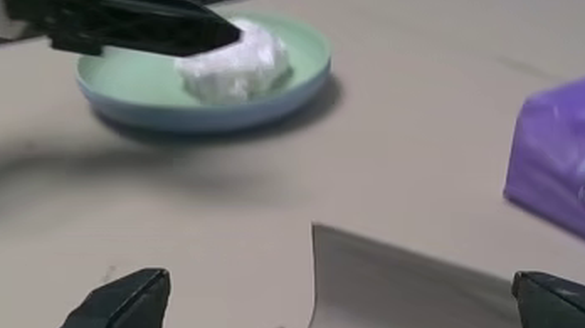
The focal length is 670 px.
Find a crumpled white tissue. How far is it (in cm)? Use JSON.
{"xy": [234, 63], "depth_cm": 45.8}
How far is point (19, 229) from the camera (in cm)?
35.4
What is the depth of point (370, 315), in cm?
27.1
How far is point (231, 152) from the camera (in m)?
0.428
